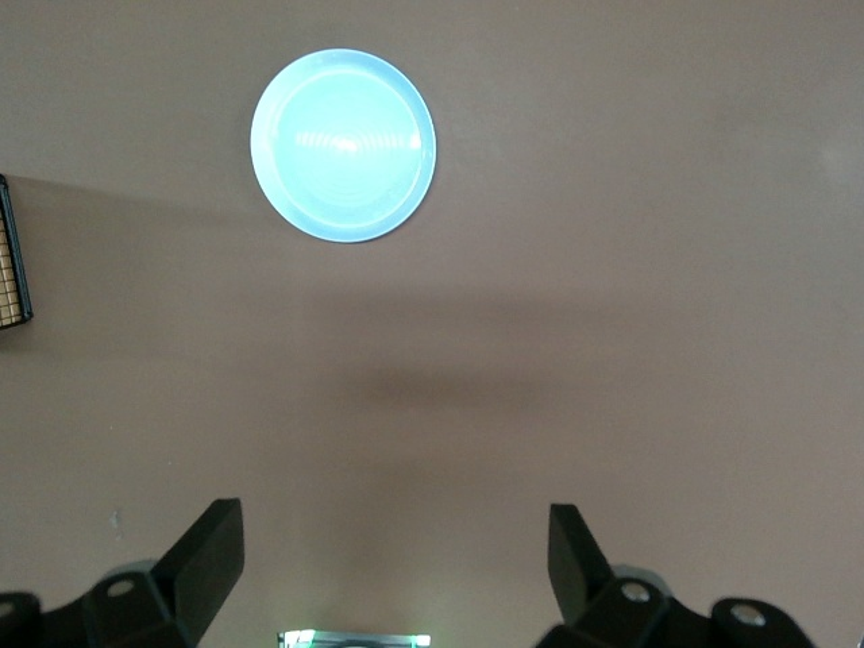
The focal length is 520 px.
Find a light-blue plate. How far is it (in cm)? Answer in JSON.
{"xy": [343, 134], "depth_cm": 53.3}
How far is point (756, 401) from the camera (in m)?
0.610
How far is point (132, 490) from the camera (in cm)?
62.6
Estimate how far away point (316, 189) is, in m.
0.546
